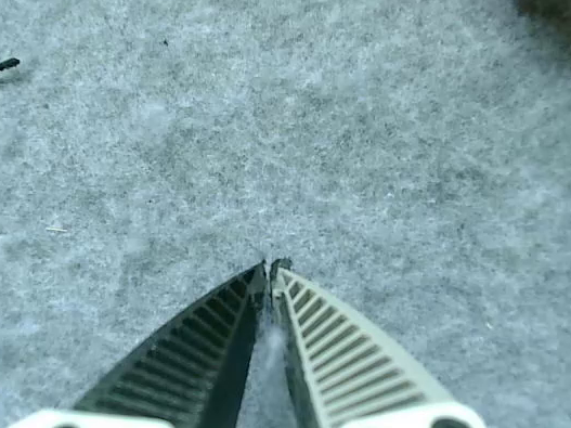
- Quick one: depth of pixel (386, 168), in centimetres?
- Its depth is about 13.3 centimetres.
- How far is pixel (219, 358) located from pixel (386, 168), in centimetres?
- Estimated: 6.8 centimetres.
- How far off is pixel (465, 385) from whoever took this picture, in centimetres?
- The camera is 12.8 centimetres from pixel (465, 385).
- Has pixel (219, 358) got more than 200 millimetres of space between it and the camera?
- no
